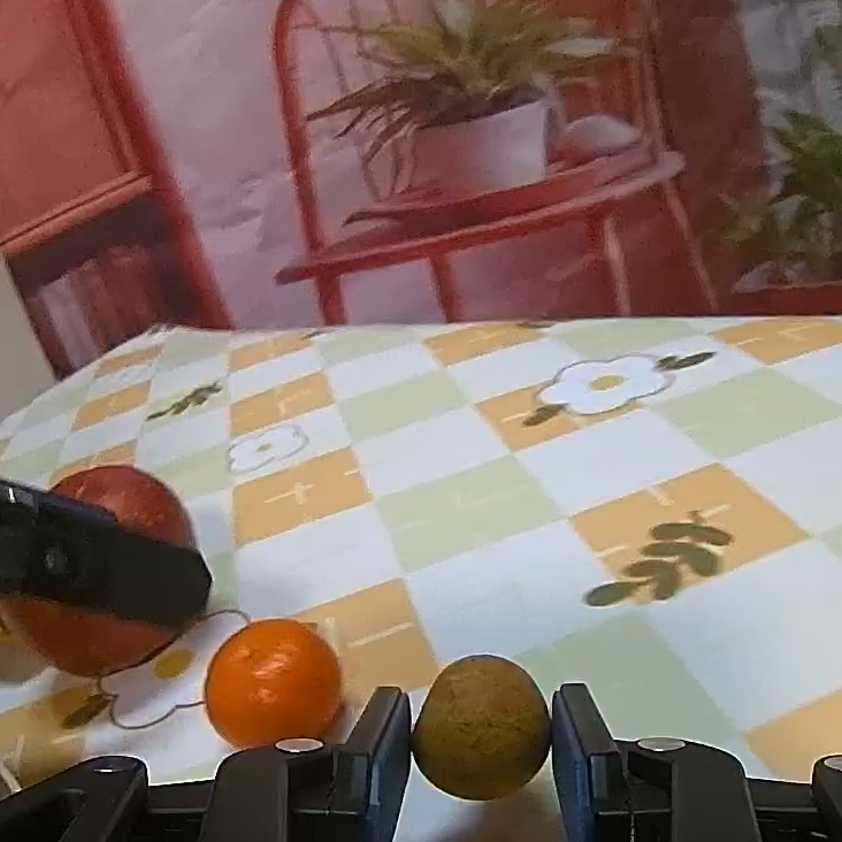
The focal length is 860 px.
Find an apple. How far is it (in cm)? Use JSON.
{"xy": [89, 644], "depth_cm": 24.0}
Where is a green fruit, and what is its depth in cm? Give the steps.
Position in the image: (484, 727)
Edges: (453, 795), (515, 664)
Apparent span = √((515 - 453)² + (795 - 664)²) = 145 px
True span ≈ 2.5 cm
Distance = focal length · true span / apparent span = 860 · 2.5 / 145 = 14.8 cm
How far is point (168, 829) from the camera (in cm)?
8.8
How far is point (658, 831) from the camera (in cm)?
9.8
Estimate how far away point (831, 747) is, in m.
0.170
